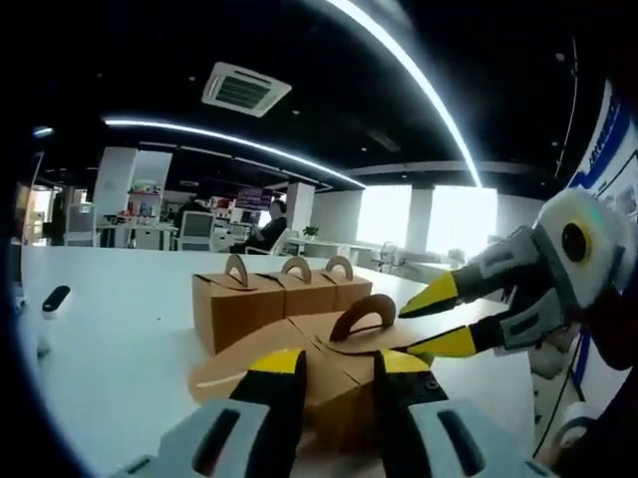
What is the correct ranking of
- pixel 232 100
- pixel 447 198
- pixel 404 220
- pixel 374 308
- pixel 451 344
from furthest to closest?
1. pixel 404 220
2. pixel 447 198
3. pixel 232 100
4. pixel 374 308
5. pixel 451 344

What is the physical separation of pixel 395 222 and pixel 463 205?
5.425 feet

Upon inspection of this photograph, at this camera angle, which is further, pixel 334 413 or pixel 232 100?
pixel 232 100

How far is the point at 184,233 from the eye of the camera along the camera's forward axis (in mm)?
1994

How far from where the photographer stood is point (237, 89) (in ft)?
5.174

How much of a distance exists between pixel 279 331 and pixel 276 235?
234.2cm

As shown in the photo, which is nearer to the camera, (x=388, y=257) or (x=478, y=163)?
(x=478, y=163)

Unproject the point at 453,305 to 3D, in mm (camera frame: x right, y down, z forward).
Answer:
(86, 35, 135)

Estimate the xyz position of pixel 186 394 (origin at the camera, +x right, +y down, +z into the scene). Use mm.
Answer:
(-136, 126, 125)

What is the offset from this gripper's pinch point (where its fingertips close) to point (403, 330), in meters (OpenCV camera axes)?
(0.060, 0.012, 0.041)

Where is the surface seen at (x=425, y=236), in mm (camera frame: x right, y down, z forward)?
(1973, -449, 4333)

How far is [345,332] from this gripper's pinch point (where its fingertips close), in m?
0.024

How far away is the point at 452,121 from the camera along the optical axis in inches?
70.21

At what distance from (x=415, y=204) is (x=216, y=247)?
4077 millimetres

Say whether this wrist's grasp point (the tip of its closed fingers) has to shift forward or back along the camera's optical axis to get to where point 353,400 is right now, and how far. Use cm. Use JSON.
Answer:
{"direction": "back", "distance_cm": 2.9}

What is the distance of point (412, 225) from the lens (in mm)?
4519

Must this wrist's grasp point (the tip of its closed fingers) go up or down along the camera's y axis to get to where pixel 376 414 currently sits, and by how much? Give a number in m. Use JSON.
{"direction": "down", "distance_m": 0.039}

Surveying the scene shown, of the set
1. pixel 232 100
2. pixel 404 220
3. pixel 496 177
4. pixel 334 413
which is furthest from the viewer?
pixel 404 220

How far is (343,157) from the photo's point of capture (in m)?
4.126

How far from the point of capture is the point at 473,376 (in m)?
0.210

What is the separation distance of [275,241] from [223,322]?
2.283 meters

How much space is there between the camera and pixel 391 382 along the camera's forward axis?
80mm

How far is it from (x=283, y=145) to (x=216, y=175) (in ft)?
8.476

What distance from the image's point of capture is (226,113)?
91.65 inches

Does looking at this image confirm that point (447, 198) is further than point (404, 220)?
No

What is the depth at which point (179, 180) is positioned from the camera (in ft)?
14.049

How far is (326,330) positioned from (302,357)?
47 mm
